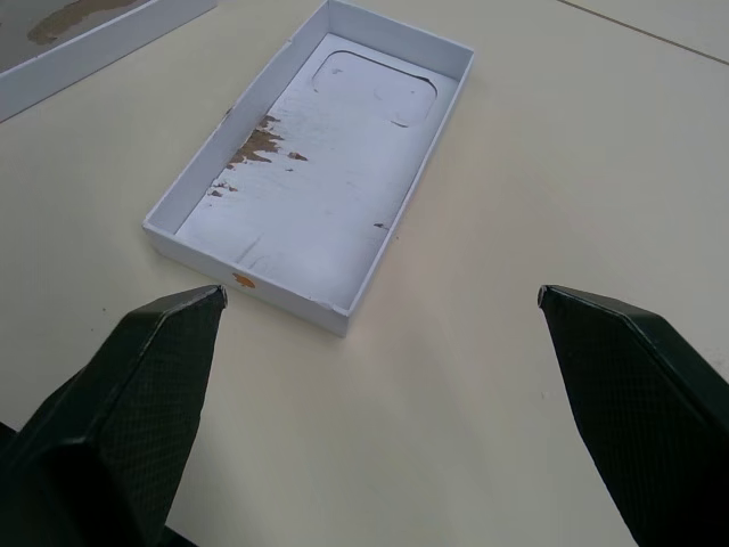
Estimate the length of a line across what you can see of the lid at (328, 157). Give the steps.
True size ≈ 9.9 cm
Edge pixels: (230, 110), (410, 196)
Size in the image = √((410 − 230)² + (196 − 110)²) = 199 px
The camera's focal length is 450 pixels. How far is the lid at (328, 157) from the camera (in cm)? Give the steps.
Distance = focal length × true size / size in the image = 450 × 9.9 / 199 = 22.4 cm
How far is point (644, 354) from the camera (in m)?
0.07
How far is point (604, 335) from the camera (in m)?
0.08
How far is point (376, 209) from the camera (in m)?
0.23
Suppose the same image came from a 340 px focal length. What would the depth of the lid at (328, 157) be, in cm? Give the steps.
Distance = focal length × true size / size in the image = 340 × 9.9 / 199 = 16.9 cm
